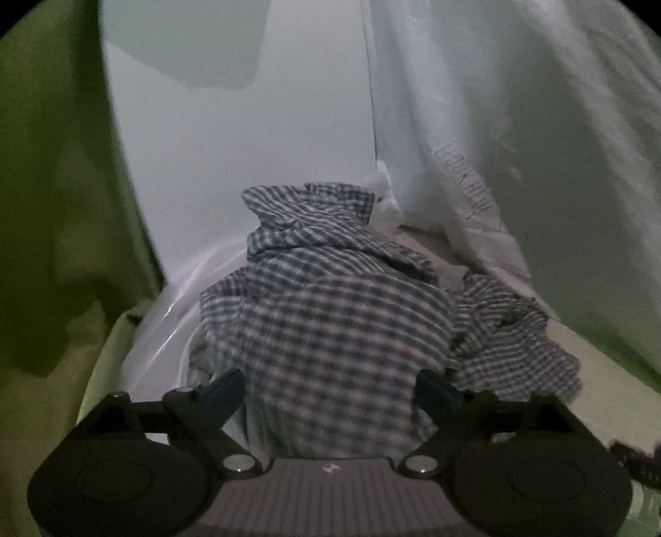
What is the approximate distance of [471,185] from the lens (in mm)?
344

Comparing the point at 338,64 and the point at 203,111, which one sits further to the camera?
the point at 338,64

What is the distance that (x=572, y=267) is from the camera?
28.8cm

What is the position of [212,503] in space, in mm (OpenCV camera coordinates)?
(-22, 39, 44)

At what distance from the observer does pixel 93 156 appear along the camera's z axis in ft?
0.722

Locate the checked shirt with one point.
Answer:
(330,323)

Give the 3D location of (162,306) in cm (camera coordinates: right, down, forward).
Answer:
(-16.7, 1.3, 27.7)

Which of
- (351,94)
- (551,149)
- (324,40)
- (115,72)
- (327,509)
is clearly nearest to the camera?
(327,509)

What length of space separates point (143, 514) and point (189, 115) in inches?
12.65

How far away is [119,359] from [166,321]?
0.210 ft

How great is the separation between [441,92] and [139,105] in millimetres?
339

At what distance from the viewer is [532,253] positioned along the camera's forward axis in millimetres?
327

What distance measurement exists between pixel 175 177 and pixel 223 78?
0.386 feet

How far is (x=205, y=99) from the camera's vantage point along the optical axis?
0.815 ft

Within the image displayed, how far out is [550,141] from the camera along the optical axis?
0.229 metres

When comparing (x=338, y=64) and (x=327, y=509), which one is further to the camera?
(x=338, y=64)

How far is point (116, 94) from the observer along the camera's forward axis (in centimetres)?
18.5

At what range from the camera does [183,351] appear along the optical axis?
0.869 feet
